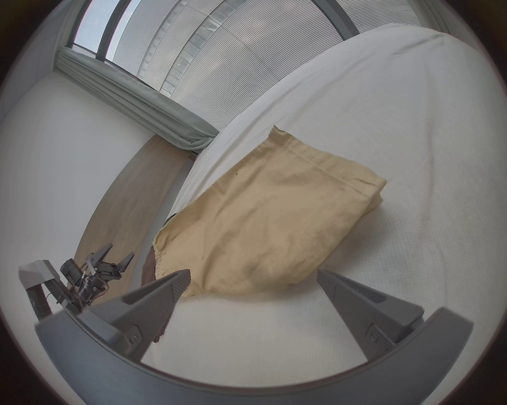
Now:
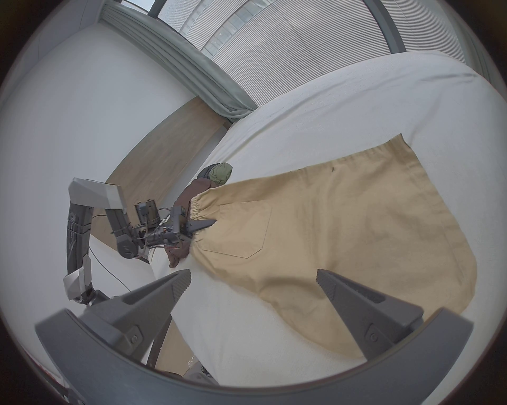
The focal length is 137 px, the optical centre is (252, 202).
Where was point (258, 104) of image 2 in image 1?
[219, 129]
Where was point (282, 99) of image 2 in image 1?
[240, 119]
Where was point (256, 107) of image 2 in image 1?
[217, 132]
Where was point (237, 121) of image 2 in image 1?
[201, 151]
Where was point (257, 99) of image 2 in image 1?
[219, 123]
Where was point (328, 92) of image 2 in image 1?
[285, 99]
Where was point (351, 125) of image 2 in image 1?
[322, 140]
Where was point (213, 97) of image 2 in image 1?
[171, 132]
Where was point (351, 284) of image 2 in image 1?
on the gripper
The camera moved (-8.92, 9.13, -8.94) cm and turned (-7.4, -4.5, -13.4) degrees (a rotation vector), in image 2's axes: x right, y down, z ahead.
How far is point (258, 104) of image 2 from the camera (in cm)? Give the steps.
Match in image 1: (219, 129)
Lens distortion: too large to triangulate
Depth by eye ≈ 114.7 cm
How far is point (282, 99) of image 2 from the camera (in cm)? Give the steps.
Match in image 1: (240, 119)
Lens distortion: too large to triangulate
Depth by eye ≈ 77.0 cm
